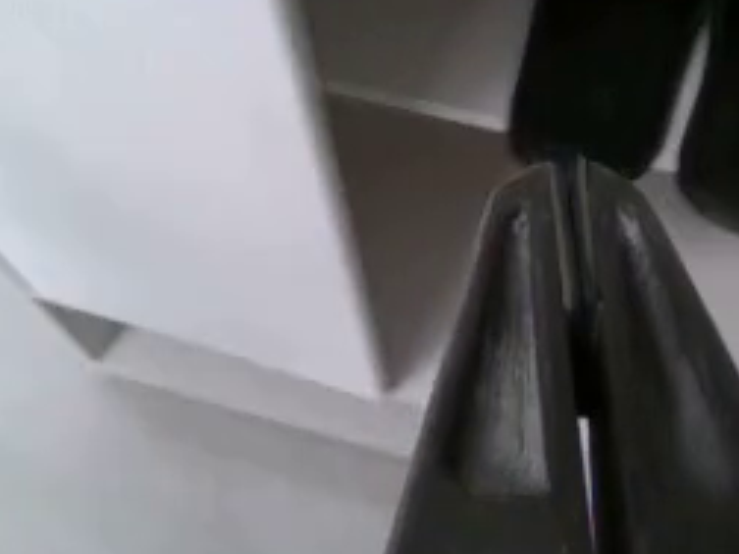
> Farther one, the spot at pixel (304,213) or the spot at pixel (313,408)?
spot at pixel (313,408)
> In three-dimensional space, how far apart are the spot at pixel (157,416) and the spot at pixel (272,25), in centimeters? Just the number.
53.5
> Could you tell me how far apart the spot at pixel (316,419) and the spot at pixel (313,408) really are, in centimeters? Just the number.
1.4
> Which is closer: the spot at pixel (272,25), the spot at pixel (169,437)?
spot at pixel (272,25)
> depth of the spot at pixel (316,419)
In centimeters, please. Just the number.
83.0
